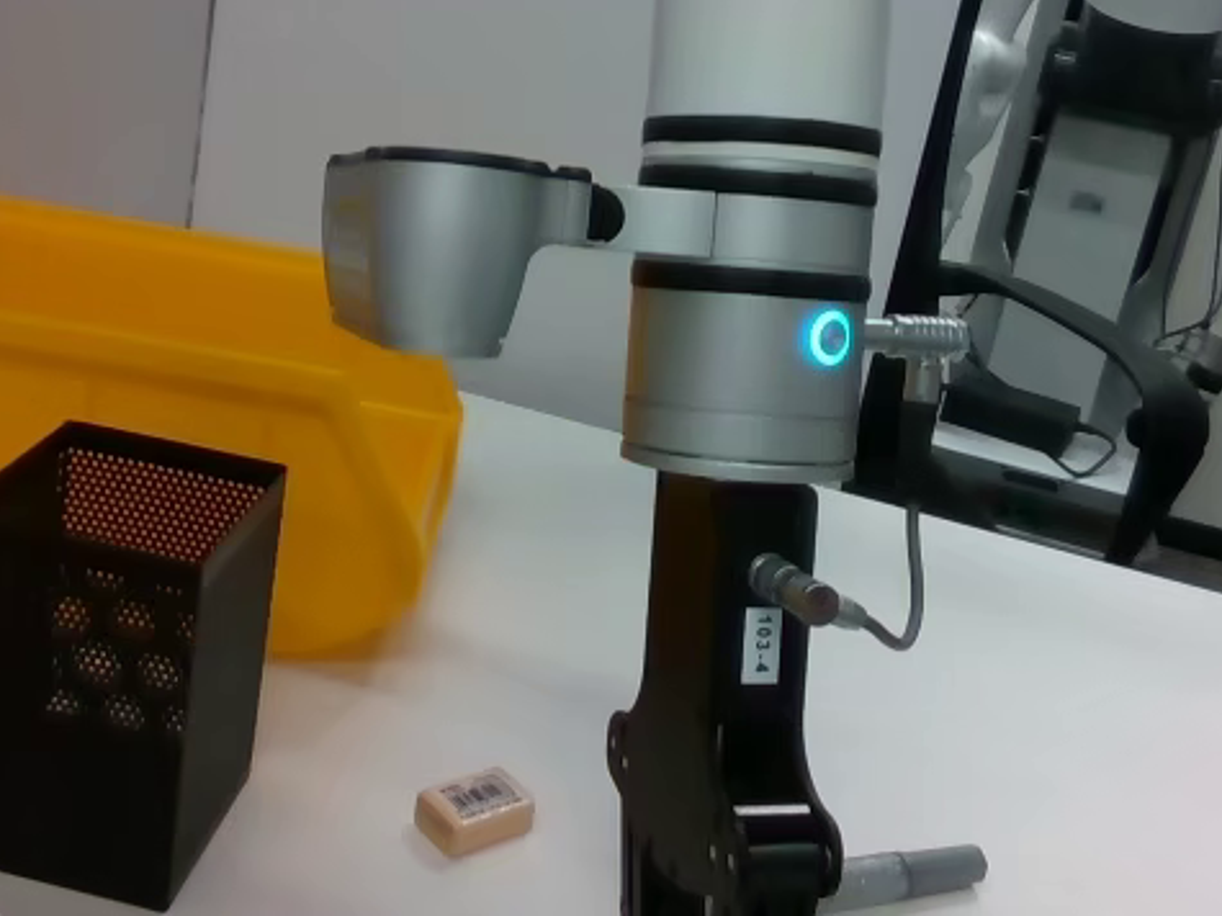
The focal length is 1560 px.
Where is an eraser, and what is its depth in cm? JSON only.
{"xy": [466, 814], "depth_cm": 48.4}
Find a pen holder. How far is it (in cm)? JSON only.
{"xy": [111, 562], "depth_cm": 41.2}
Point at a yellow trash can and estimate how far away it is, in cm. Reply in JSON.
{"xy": [14, 317], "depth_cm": 53.0}
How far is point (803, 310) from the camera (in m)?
0.38
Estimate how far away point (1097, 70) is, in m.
2.28
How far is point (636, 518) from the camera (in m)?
0.74
